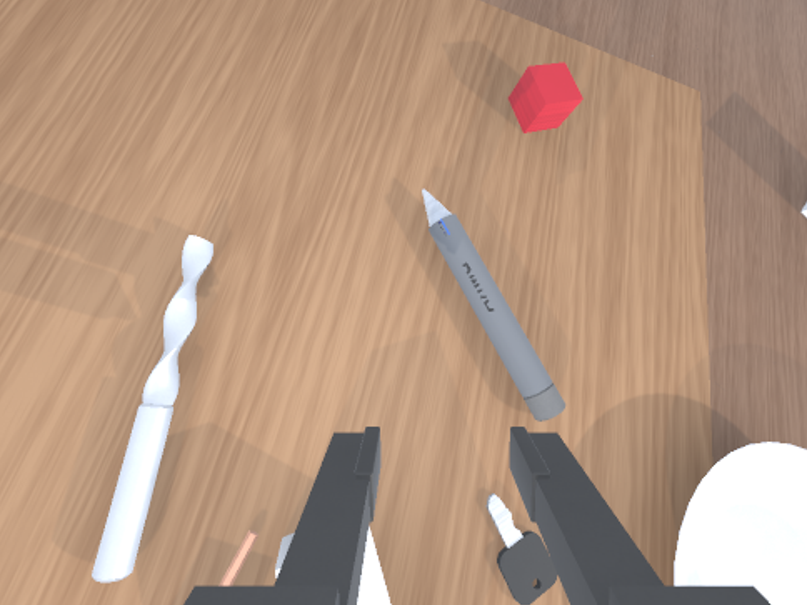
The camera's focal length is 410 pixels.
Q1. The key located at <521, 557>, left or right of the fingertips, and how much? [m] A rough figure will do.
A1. right: 0.04 meters

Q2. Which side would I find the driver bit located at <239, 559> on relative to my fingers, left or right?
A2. left

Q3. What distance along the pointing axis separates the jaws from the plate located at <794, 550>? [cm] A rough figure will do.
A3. 7 centimeters

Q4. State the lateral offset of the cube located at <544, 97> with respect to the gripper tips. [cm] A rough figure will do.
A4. right: 7 centimeters

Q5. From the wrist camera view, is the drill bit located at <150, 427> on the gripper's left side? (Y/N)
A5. Y

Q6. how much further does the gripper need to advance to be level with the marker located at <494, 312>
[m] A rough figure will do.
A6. 0.07 meters

